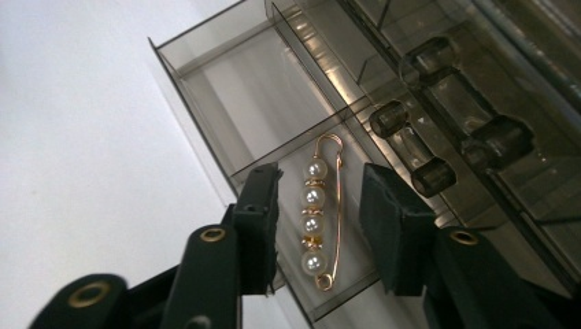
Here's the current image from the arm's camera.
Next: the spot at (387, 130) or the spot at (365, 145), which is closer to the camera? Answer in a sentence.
When the spot at (387, 130) and the spot at (365, 145) are compared by distance to the camera, the closer is the spot at (387, 130).
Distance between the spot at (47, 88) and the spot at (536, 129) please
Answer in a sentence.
A string stretched from the spot at (47, 88) to the spot at (536, 129) would measure 22.9 centimetres.
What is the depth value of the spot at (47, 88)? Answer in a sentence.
Along the camera's viewing axis, the spot at (47, 88) is 17.5 centimetres out.
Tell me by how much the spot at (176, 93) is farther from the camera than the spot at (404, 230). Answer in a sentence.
Compared with the spot at (404, 230), the spot at (176, 93) is farther from the lens by 9.9 centimetres.
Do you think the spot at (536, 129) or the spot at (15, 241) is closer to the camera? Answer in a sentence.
In the depth comparison of the spot at (536, 129) and the spot at (15, 241), the closer one is the spot at (536, 129).
